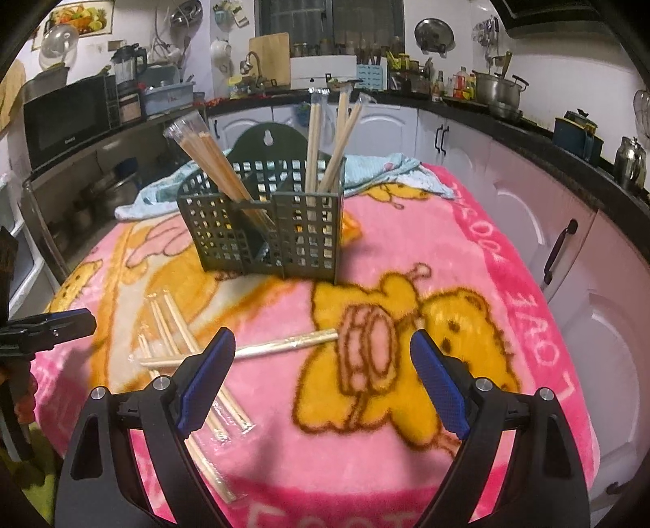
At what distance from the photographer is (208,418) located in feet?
0.512

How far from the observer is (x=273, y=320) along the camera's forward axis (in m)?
0.237

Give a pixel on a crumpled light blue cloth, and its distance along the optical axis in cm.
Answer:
(386, 171), 50.1 cm

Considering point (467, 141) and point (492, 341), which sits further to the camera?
point (467, 141)

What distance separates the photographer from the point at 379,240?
0.335 m

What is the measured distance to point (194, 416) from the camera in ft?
0.207

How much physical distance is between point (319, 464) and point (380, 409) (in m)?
0.064

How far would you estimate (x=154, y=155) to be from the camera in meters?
1.232

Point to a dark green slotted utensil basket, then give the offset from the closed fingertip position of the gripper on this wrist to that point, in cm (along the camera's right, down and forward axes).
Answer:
[264, 219], offset (-5.8, -8.2, 11.0)

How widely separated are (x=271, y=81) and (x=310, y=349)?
196.8cm

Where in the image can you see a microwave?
(69, 118)

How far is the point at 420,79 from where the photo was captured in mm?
1279

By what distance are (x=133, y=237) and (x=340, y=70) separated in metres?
1.789

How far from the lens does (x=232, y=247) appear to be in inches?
10.59

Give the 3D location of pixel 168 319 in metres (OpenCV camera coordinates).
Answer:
(-0.170, 0.059, 0.234)

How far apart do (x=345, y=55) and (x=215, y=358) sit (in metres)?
2.037

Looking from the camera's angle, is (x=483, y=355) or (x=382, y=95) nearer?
(x=483, y=355)

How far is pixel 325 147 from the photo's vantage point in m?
0.247

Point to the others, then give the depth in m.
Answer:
[171,325], 0.228 m

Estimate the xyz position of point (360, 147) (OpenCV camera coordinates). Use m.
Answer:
(0.216, -0.680, 1.300)

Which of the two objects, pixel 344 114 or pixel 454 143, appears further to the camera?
pixel 454 143
